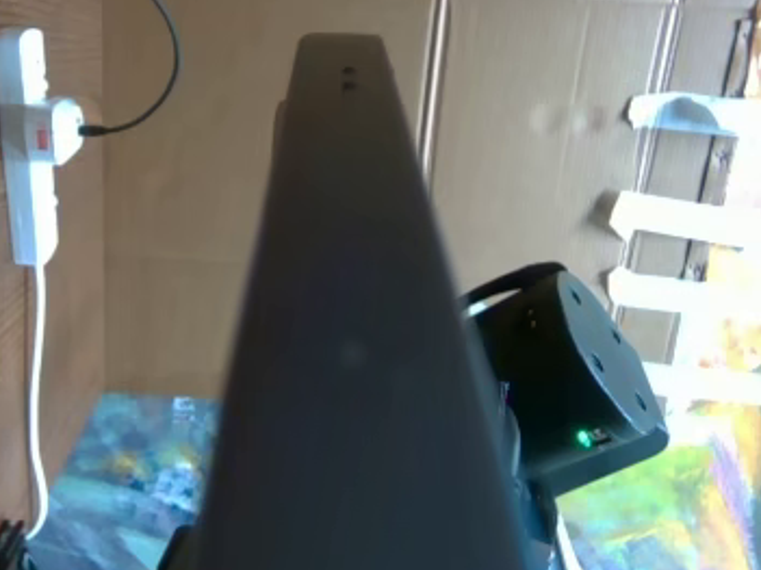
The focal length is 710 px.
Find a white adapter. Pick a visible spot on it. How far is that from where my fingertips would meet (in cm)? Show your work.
Where the fingertips would meet: pixel (270, 502), depth ≈ 9.5 cm
White adapter: pixel (42, 122), depth ≈ 57.3 cm
Ahead = object depth − fingertip depth = 57.3 − 9.5 = 47.8 cm
Right of the fingertips ≈ -19.1 cm
Down from the fingertips ≈ -14.0 cm
Straight-line distance = √(ahead² + right² + down²) = √(47.8² + (-19.1)² + (-14.0)²) = 53.3 cm
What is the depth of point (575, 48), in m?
0.929
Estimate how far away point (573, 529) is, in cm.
114.1
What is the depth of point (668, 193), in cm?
98.3
